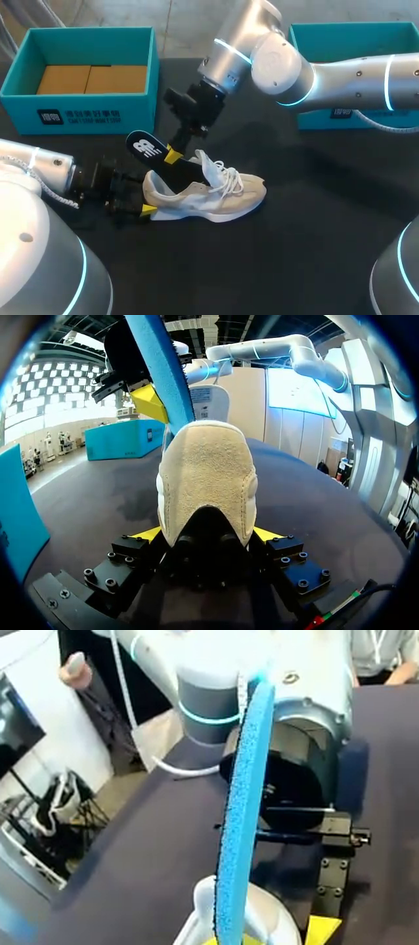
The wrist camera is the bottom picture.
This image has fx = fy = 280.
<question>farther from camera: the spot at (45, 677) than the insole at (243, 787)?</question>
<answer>yes</answer>
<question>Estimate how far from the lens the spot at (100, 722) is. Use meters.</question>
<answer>Depth: 2.949 m.</answer>
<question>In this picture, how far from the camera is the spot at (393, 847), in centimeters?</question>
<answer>Roughly 22.7 cm from the viewpoint.</answer>
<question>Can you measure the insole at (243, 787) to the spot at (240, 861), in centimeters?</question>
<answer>~2.1 cm</answer>
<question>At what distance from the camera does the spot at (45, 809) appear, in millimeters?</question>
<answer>That's 1917 mm.</answer>
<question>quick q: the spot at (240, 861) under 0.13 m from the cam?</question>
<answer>yes</answer>
